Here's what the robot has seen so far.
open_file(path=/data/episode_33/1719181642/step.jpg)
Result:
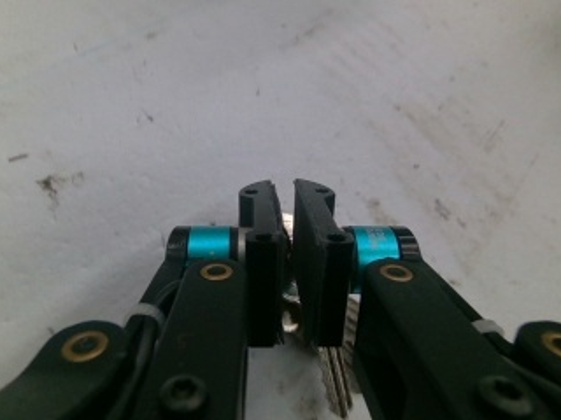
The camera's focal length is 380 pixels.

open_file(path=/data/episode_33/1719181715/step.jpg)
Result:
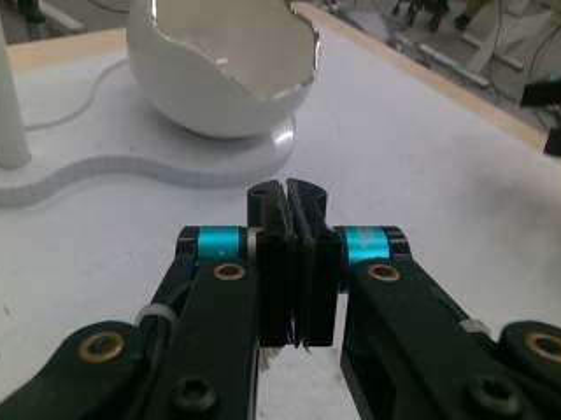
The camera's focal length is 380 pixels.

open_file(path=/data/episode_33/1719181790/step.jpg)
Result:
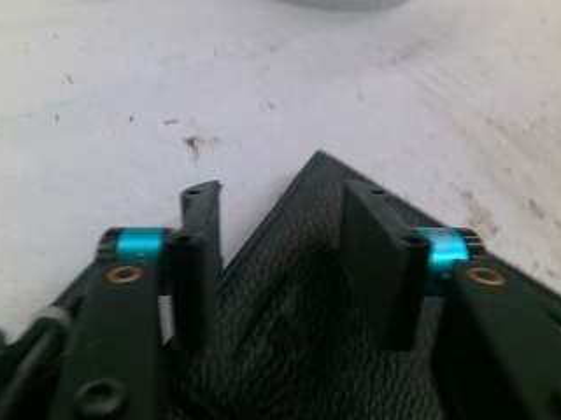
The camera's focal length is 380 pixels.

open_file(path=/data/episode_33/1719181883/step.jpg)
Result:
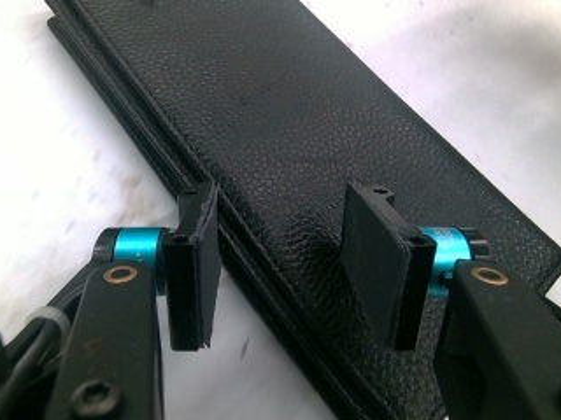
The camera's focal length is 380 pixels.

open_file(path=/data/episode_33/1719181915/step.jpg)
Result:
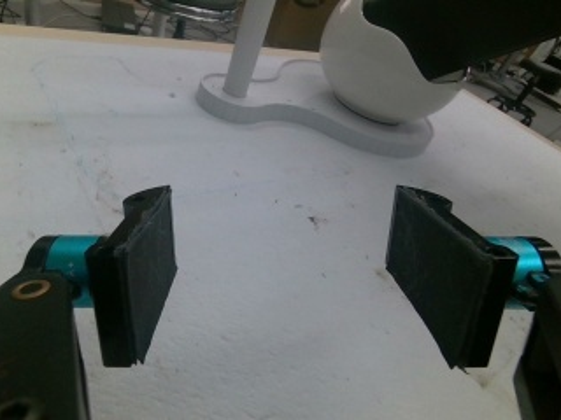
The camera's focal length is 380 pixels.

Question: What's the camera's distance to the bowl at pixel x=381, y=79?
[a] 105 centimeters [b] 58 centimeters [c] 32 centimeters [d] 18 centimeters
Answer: c

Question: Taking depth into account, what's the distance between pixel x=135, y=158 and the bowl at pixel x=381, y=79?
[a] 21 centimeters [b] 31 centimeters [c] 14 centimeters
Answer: a

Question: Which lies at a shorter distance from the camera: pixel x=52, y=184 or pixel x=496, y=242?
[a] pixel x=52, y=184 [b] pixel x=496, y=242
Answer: b

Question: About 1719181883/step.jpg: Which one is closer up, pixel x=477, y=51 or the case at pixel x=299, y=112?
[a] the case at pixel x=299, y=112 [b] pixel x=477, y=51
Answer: a

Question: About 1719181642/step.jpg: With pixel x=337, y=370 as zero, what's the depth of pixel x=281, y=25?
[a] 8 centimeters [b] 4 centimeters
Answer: a

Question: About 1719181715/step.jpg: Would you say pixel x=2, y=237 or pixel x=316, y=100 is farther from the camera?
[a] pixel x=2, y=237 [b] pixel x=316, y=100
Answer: b

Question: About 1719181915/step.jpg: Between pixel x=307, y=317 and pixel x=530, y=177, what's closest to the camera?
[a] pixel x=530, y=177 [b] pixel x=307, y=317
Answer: b

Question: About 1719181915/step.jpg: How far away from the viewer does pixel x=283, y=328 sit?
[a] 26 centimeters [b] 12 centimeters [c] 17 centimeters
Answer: c

